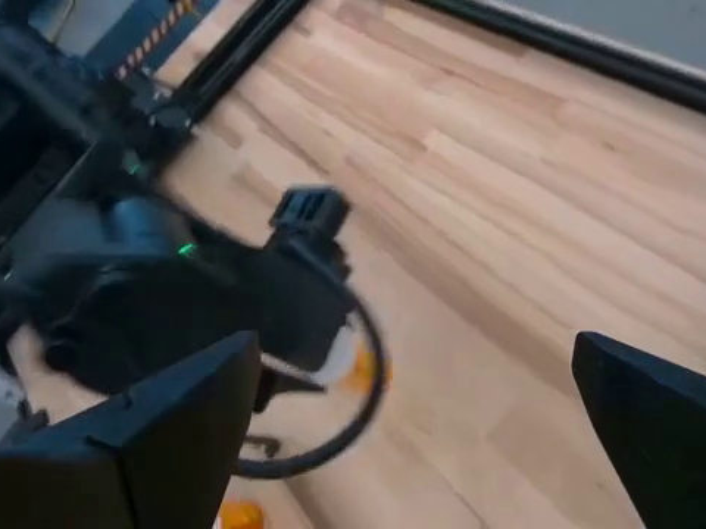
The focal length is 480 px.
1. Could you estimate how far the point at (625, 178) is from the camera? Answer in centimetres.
The estimated depth of the point at (625, 178) from the camera is 41.6 centimetres.
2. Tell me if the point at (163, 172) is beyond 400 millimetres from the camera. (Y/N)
Y
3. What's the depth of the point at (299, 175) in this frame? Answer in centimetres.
The camera sees the point at (299, 175) at a depth of 58.6 centimetres.
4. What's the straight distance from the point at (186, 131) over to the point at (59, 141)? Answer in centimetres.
Going straight from the point at (186, 131) to the point at (59, 141) covers 52.5 centimetres.
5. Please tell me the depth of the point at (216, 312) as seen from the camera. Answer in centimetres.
The point at (216, 312) sits 18.7 centimetres from the camera.
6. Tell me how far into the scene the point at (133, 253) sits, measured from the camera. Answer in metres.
The estimated depth of the point at (133, 253) from the camera is 0.161 metres.
